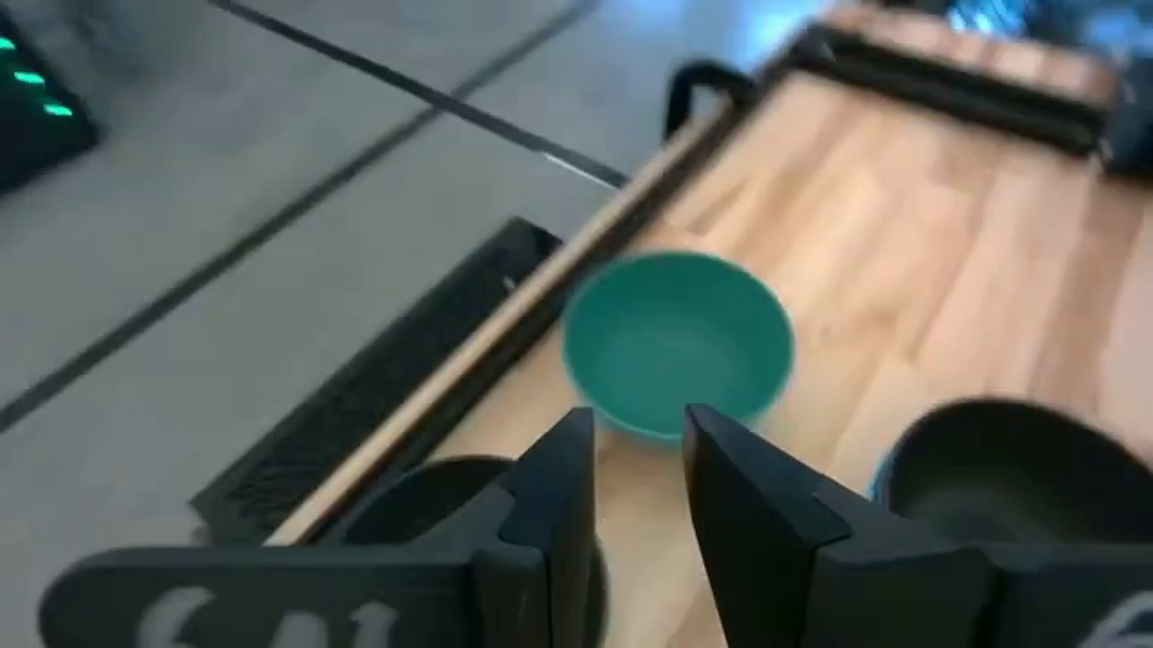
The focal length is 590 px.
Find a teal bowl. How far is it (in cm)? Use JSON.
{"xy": [678, 333], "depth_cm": 43.7}
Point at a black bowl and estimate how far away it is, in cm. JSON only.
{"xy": [1002, 470], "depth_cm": 33.3}
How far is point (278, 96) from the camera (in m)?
2.18
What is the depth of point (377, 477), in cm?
39.5
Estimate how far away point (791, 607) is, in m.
0.06
